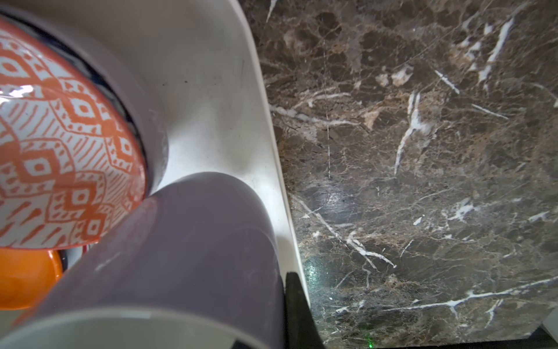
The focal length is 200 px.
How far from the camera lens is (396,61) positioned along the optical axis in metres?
0.151

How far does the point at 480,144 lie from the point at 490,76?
0.186ft

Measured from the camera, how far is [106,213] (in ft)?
0.409

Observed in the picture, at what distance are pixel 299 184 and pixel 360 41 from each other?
4.73 inches

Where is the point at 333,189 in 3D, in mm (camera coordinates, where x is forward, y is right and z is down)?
(197, 55, 16)

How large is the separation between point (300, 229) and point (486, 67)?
0.206 metres

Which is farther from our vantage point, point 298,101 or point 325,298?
point 325,298

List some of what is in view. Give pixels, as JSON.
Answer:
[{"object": "mug", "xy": [181, 241]}, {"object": "lavender bowl", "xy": [141, 90]}]

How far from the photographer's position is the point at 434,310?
11.31 inches

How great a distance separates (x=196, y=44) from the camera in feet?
0.464

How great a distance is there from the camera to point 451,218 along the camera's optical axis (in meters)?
0.216

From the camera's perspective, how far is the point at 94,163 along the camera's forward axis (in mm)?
136

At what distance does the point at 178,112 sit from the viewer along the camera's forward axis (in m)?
0.161

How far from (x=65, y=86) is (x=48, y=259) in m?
0.141

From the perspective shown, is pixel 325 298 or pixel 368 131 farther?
pixel 325 298

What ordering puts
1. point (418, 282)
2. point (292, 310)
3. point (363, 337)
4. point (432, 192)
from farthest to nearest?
point (363, 337), point (418, 282), point (432, 192), point (292, 310)

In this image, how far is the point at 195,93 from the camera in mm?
155

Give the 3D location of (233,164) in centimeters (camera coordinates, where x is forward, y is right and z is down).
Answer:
(18.0, -4.2, -0.7)
